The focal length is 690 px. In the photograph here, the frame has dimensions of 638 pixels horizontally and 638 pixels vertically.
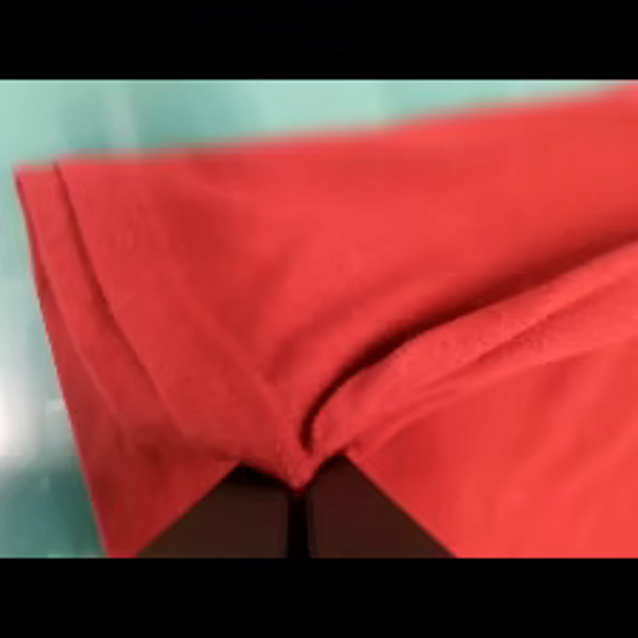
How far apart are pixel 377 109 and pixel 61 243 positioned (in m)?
0.115

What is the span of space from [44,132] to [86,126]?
13 millimetres

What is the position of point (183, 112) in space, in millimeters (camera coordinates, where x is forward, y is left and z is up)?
(218, 36, 69)

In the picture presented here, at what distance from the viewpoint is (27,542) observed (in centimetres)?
20.1

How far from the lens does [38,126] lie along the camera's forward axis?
0.677 ft

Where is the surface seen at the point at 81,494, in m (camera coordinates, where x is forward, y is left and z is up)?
(0.206, 0.065, -0.050)

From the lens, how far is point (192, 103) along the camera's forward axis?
219mm

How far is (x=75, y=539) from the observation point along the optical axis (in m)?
0.205

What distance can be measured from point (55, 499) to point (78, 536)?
1.3 centimetres

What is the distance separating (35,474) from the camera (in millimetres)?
203

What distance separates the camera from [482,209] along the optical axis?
23.4 cm

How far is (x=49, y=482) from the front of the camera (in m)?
0.204

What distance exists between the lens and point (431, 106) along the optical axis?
9.54 inches

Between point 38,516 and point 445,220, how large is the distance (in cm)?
15.9

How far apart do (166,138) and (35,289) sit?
0.062m

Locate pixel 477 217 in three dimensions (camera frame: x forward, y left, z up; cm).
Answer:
(23.4, -6.1, 3.8)

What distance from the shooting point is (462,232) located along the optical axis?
232mm
